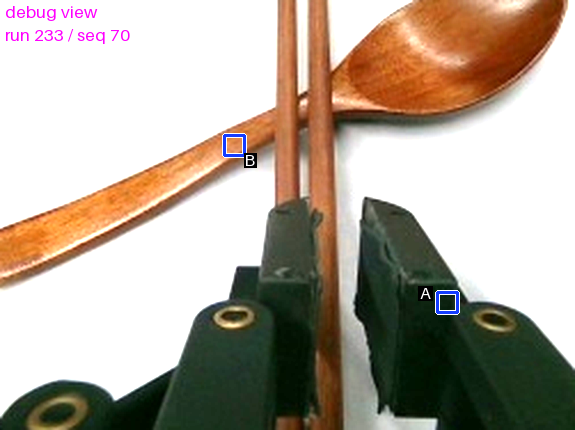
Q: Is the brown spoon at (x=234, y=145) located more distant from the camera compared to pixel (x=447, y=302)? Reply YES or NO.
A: YES
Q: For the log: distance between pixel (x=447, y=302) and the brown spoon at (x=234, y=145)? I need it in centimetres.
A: 8 centimeters
